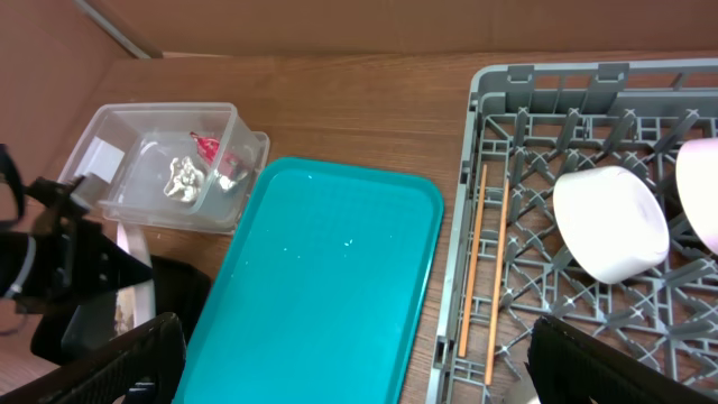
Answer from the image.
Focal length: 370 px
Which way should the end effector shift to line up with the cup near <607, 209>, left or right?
right

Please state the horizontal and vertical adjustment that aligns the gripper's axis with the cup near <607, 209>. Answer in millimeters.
right by 227 mm / down by 72 mm

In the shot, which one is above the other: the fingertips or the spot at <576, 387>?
the fingertips

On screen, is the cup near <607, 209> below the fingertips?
no

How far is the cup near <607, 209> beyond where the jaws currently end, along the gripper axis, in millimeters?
about 225 mm

